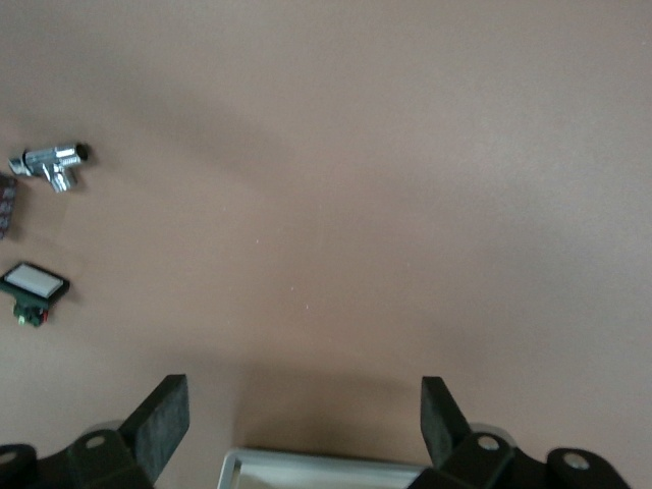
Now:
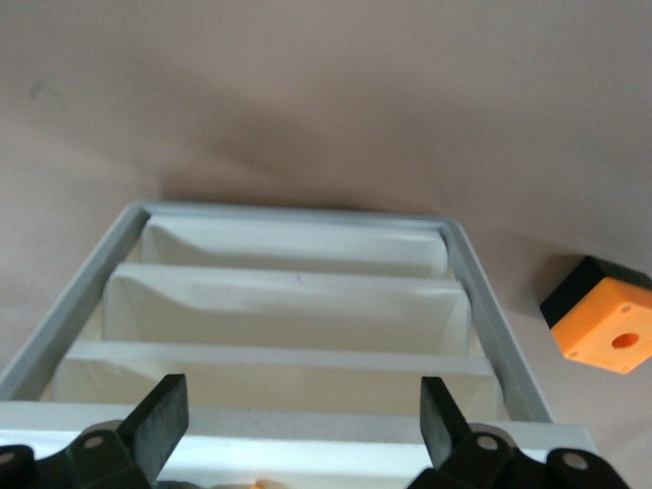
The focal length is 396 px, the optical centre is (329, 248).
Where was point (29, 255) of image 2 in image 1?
hidden
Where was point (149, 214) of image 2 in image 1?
[240, 462]
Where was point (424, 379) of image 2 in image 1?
on the gripper
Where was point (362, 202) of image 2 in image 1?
[387, 455]
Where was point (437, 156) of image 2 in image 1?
hidden
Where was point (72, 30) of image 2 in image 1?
[221, 358]
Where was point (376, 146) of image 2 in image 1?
[401, 426]
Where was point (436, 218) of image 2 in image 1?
hidden
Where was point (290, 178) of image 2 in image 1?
[341, 439]
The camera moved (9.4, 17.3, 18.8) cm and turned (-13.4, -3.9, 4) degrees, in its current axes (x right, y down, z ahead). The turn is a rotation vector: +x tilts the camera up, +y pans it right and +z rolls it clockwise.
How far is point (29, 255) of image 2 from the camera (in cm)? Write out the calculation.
In image 1: hidden, so can't triangulate
Depth by eye ≈ 39.4 cm
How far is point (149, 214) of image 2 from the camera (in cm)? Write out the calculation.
In image 1: (240, 462)
Lens distortion: small
With the camera's turn undone = (240, 462) rotated by (13.4, 3.9, -4) degrees = (285, 356)
Parallax in y = 356 − 214 = 142 px
Pixels from centre = 356 − 248 = 108 px
Depth = (focal length × move down − pixels from centre × move ahead) / parallax = (396 × 17.3 − 108 × 18.8) / 142 = (6850.8 − 2030.4) / 142 = 4820.4 / 142 = 33.9 cm
